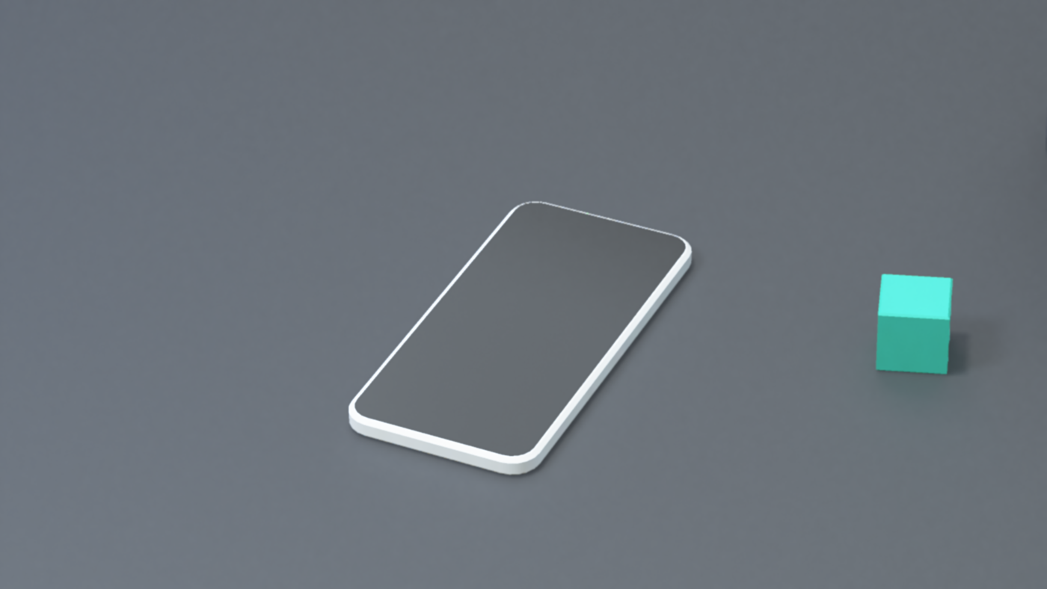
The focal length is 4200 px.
Find the depth of the phone at (520, 338).
1: 2.84 m 2: 1.59 m
2: 1.59 m
Find the depth of the cube at (914, 324).
1: 1.57 m 2: 5.72 m 3: 10.93 m 4: 2.99 m
1: 1.57 m
Find the depth of the point at (438, 128).
1: 0.90 m 2: 1.72 m
2: 1.72 m
